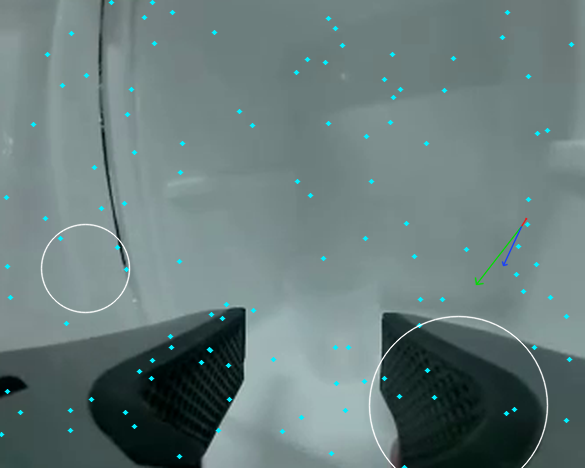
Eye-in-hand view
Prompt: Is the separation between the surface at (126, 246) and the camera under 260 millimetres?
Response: yes

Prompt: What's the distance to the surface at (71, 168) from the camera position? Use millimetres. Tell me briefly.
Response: Close to 146 millimetres.

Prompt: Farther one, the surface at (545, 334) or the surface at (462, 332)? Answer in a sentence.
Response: The surface at (545, 334) is the farther one.

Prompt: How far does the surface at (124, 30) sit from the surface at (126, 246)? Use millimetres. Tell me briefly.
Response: Approximately 149 millimetres.

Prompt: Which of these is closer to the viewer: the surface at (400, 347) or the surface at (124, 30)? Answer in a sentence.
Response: The surface at (400, 347) is closest.

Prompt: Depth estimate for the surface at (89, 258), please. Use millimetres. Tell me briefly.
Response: About 165 millimetres.

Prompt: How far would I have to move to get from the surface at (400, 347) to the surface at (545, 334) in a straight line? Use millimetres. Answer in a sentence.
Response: I'd say 196 millimetres.

